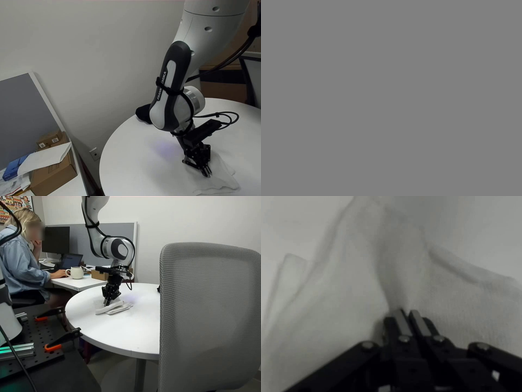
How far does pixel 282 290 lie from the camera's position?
0.171 m

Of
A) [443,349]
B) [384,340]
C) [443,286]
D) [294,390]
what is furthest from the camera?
[443,286]

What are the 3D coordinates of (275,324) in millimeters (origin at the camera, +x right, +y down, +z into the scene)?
(-79, 21, 167)

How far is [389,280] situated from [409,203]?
2.42 inches

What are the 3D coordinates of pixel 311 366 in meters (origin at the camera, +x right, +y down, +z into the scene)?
(-0.052, 0.047, 0.161)

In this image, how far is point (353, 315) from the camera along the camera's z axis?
169 mm

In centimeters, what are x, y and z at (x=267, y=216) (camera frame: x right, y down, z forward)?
(-9.0, -5.7, 17.9)

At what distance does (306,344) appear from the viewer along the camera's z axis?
0.163m

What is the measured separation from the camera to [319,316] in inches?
6.57

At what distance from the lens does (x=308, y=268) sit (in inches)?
6.98

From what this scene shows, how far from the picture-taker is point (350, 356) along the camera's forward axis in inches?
4.42

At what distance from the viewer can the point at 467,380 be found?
97 mm

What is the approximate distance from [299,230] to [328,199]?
32 mm

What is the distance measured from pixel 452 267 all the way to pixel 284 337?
12.4 centimetres

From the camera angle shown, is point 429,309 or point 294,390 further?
point 429,309

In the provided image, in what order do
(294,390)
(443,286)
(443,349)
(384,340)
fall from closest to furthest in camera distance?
(294,390)
(443,349)
(384,340)
(443,286)

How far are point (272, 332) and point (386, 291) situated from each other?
83mm

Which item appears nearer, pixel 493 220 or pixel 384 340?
pixel 384 340

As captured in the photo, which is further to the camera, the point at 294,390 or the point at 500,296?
the point at 500,296

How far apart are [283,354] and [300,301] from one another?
0.037 m

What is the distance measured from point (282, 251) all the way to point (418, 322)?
0.353 feet

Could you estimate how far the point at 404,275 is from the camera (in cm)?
17.5

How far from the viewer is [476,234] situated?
19.4 centimetres
